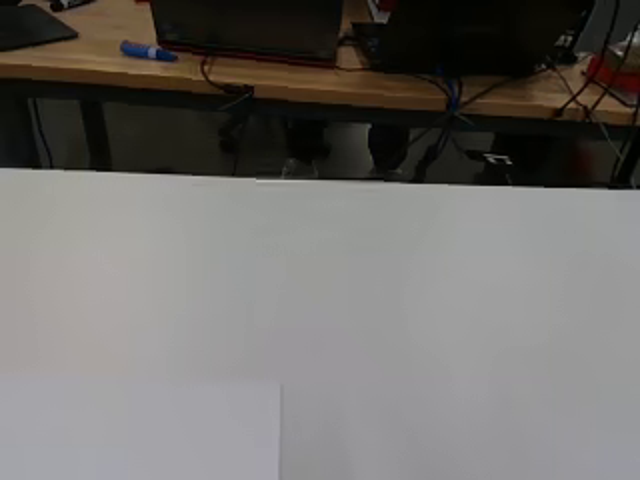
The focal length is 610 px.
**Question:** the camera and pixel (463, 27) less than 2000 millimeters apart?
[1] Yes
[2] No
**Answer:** [1] Yes

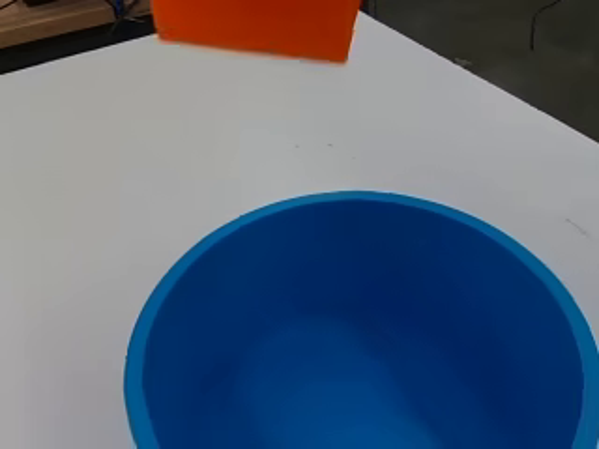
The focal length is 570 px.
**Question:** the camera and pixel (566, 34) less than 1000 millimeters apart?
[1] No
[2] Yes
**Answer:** [1] No

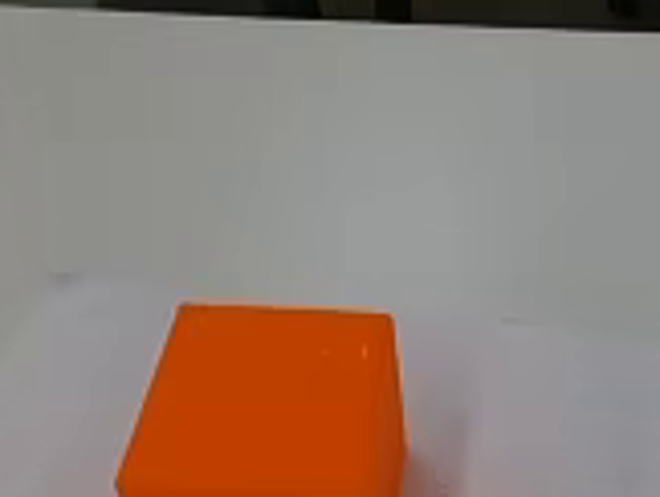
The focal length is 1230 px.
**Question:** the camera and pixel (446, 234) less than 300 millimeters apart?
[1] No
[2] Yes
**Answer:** [1] No

